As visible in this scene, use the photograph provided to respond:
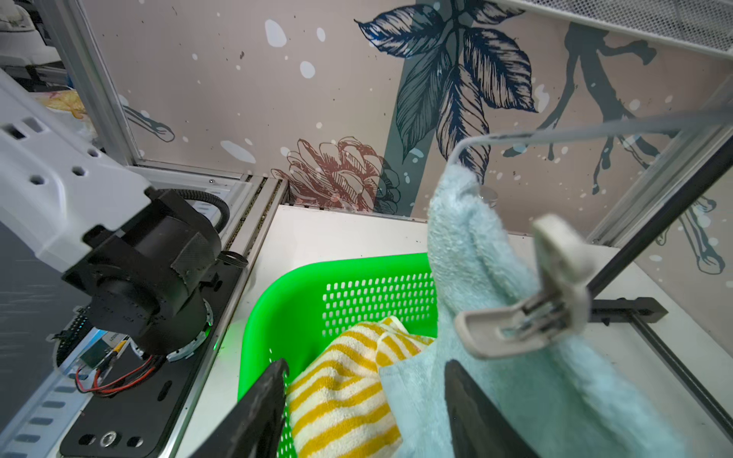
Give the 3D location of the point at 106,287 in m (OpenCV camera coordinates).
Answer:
(-0.173, 0.038, 0.171)

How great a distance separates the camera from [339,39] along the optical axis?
390 mm

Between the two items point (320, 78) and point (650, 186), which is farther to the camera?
point (650, 186)

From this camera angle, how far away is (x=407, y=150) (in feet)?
1.620

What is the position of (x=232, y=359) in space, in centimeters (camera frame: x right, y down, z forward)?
(-14.0, 13.2, 27.2)

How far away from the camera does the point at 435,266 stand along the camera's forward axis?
0.449 ft

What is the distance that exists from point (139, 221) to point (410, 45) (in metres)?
0.405

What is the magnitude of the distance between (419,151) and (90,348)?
0.508 metres

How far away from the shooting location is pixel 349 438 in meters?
0.173

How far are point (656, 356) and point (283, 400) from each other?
0.522 m

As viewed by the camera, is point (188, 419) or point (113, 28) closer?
point (188, 419)

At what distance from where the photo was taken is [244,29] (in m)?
0.382

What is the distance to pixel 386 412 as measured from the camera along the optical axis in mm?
196

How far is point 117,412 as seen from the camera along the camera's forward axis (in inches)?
8.64

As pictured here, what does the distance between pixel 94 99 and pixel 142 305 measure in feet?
1.424

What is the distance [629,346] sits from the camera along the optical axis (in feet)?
1.191

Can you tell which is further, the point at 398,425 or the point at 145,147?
the point at 145,147
